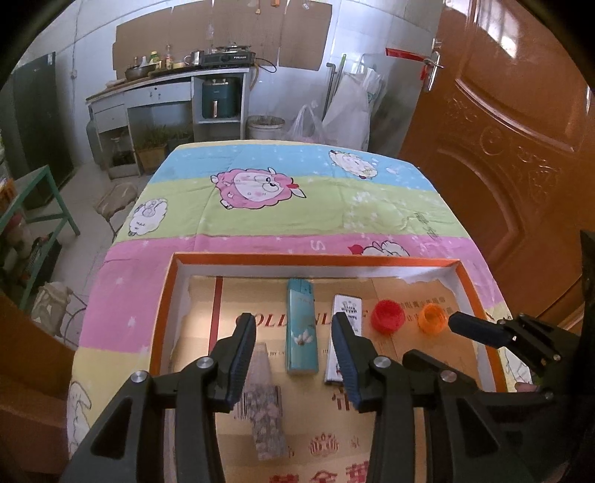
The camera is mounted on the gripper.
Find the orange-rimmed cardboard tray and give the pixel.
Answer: 312,258
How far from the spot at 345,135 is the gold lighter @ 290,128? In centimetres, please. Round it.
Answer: gold lighter not visible
